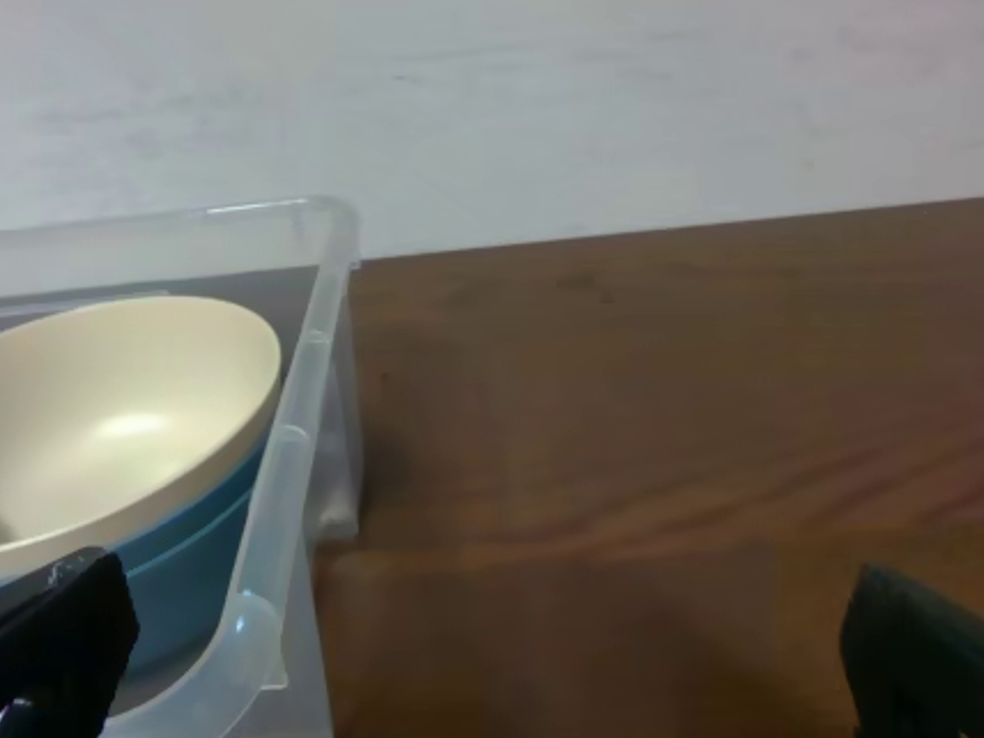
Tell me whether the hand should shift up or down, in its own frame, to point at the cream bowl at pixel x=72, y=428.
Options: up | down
down

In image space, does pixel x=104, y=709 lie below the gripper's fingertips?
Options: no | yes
yes

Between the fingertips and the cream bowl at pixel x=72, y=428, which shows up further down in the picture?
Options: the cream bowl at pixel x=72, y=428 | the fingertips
the fingertips

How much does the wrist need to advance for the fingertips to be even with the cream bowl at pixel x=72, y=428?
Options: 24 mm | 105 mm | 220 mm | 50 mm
220 mm

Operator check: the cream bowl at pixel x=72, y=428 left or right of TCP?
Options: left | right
left

